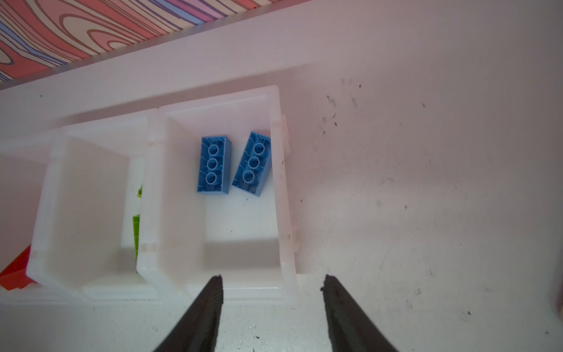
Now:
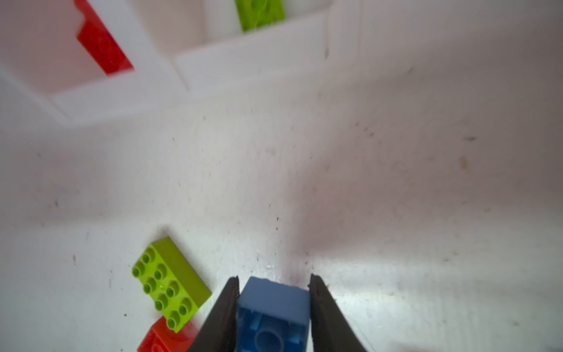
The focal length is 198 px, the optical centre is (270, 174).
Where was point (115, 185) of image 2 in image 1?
[42, 339]
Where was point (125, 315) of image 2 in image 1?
out of view
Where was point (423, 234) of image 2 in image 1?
out of view
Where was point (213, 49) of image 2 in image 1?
[108, 289]
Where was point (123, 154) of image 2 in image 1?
[54, 314]
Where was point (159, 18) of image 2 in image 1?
[82, 263]
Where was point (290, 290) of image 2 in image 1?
moved
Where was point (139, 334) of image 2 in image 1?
out of view
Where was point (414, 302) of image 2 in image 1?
out of view
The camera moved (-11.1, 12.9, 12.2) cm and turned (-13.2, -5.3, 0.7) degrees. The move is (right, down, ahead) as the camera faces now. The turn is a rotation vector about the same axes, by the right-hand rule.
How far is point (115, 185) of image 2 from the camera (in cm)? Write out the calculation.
Same point in image 1: (42, 339)
Lens distortion: small, but non-square pixels can throw off triangulation
Depth ≈ 20.0 cm
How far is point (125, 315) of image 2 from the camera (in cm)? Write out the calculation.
Same point in image 1: out of view, so can't triangulate
Depth ≈ 19.7 cm
